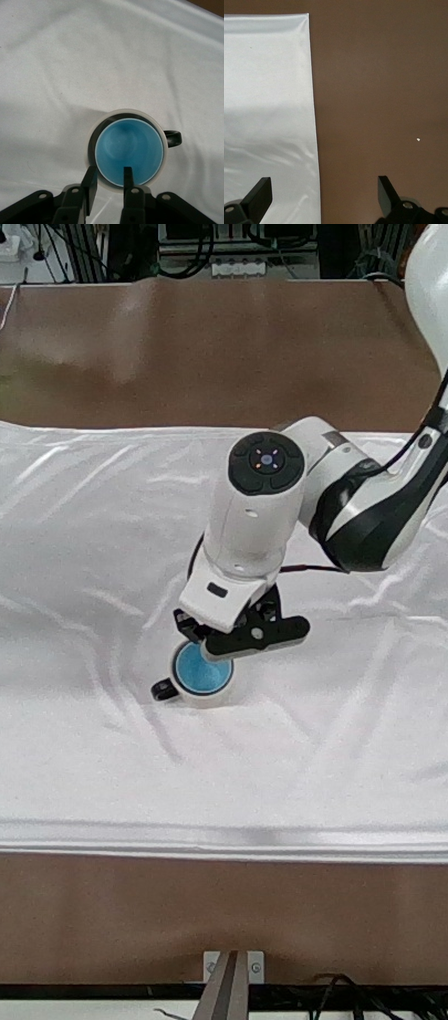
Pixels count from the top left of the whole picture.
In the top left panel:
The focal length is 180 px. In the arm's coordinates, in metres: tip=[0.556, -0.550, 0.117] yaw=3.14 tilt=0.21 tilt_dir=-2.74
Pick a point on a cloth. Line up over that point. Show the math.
Cloth: at (41, 70)
Where the gripper would land: (107, 174)
Offset right in the picture ~ -0.083 m
Offset up in the picture ~ 0.128 m
Picture right, in the arm's axes = (cos(yaw), sin(yaw)) = (cos(3.14), sin(3.14)) = (-1.000, 0.002)
Picture up, in the arm's axes = (-sin(yaw), cos(yaw)) = (-0.002, -1.000)
Move = offset right * picture right + offset up * picture up = -0.083 * (-1.000, 0.002) + 0.128 * (-0.002, -1.000) = (0.083, -0.128) m
Goal = tip + move = (0.556, -0.550) + (0.083, -0.128) = (0.639, -0.678) m
Length of the move = sqrt(0.083**2 + (-0.128)**2) = 0.153 m
Lined up before the move (within 0.02 m)? 0.153 >= 0.02, so no
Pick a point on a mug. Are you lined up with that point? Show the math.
Mug: at (157, 125)
Where the gripper would land: (107, 174)
Offset right in the picture ~ 0.058 m
Offset up in the picture ~ 0.048 m
Picture right, in the arm's axes = (cos(yaw), sin(yaw)) = (cos(3.14), sin(3.14)) = (-1.000, 0.002)
Picture up, in the arm's axes = (-sin(yaw), cos(yaw)) = (-0.002, -1.000)
Move = offset right * picture right + offset up * picture up = 0.058 * (-1.000, 0.002) + 0.048 * (-0.002, -1.000) = (-0.058, -0.048) m
Goal = tip + move = (0.556, -0.550) + (-0.058, -0.048) = (0.498, -0.598) m
Length of the move = sqrt((-0.058)**2 + (-0.048)**2) = 0.075 m
Lined up (within 0.02 m)? 0.075 >= 0.02, so no
